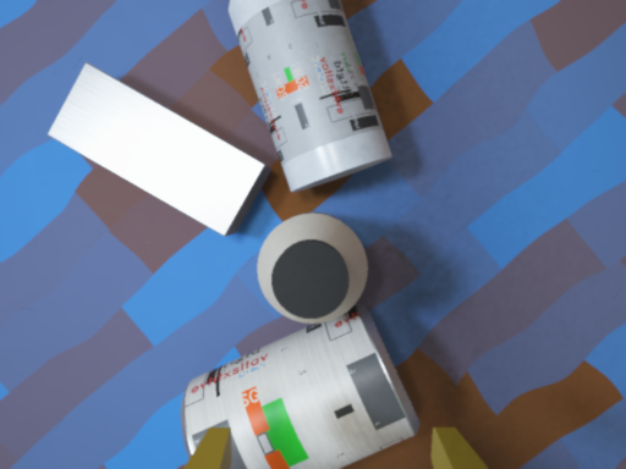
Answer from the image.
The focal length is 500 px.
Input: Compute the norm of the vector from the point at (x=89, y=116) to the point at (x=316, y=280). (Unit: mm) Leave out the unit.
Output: 166
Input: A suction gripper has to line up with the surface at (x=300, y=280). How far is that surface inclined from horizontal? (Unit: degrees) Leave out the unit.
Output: 0
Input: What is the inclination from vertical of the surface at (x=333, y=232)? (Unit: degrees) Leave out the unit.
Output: 28
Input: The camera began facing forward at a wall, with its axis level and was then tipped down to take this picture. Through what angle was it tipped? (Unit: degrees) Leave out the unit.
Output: 87
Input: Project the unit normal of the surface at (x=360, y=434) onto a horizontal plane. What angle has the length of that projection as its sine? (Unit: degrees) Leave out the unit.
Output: 21
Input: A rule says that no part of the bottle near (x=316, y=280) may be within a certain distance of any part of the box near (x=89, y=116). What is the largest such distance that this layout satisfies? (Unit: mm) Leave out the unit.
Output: 23
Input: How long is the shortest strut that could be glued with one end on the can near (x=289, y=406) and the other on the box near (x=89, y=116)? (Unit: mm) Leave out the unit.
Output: 64
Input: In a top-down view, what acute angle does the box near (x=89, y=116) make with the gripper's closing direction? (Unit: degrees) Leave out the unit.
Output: 29
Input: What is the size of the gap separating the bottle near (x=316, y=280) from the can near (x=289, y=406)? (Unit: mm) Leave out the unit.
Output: 8
